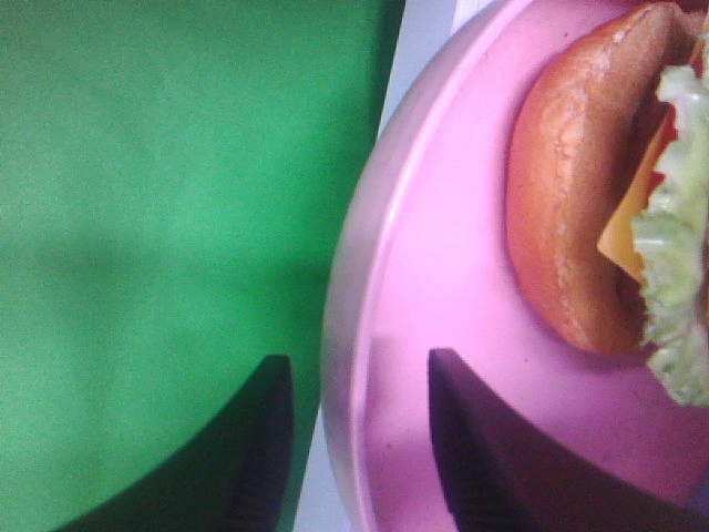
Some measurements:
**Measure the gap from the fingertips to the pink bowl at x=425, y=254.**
about 4.7 cm

